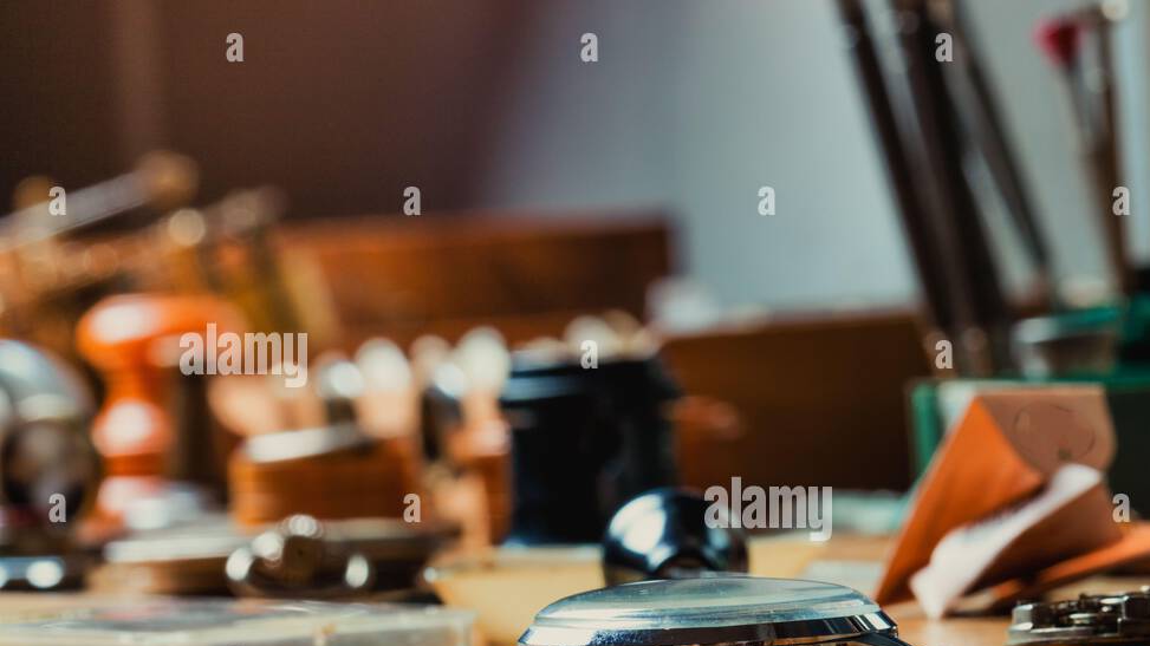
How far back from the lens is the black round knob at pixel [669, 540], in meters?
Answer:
0.358 m from the camera.
